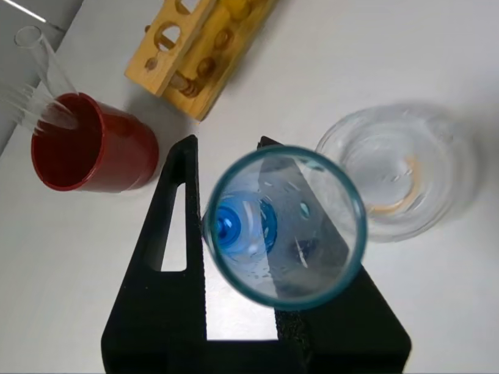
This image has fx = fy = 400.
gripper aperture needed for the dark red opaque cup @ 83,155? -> I'd put it at 7.3cm.
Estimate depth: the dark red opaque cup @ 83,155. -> That's 36.6cm.
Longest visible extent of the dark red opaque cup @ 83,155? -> Around 11.0cm long.
